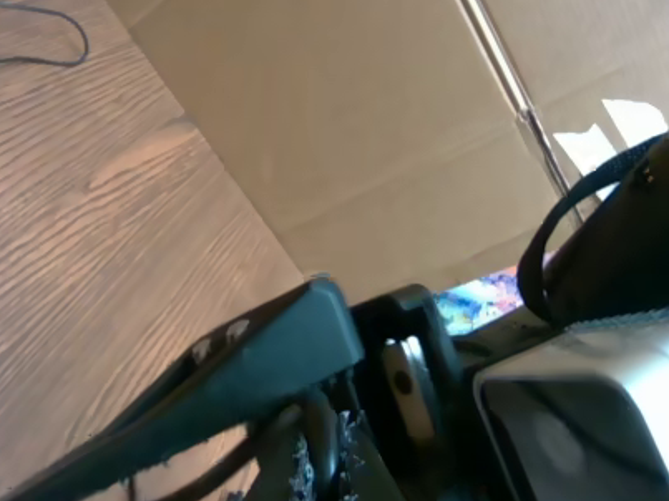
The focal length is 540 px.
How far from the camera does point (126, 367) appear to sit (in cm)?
57.4

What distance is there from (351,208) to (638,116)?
16.40 inches

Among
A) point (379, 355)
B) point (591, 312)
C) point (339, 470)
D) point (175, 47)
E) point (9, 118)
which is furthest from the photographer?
point (175, 47)

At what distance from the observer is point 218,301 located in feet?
2.403

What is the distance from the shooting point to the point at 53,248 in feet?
1.810

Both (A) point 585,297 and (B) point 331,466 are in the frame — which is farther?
(A) point 585,297

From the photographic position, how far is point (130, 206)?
25.97 inches

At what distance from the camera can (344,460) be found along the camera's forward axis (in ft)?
0.253

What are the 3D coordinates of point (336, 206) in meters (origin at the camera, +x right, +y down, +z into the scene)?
(0.002, -0.070, 0.864)

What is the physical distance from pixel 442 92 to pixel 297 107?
20.7cm

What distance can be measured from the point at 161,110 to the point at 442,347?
73.8 cm

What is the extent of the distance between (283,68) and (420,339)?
0.697 metres

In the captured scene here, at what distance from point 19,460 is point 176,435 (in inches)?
17.40

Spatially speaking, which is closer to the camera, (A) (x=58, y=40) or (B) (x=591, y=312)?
(B) (x=591, y=312)

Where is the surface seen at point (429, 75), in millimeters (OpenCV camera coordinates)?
(127, -236, 731)

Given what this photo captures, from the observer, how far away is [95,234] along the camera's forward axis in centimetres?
60.2

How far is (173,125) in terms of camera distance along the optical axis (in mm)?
790

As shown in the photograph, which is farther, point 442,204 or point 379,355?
point 442,204

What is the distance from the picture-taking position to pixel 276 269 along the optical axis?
0.875 m

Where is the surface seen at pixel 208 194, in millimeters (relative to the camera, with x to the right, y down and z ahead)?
(-186, -82, 798)

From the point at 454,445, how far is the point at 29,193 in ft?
1.814

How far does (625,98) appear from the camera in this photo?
697mm

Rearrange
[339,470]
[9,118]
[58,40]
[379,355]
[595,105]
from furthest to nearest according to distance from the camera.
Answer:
[595,105] → [58,40] → [9,118] → [379,355] → [339,470]
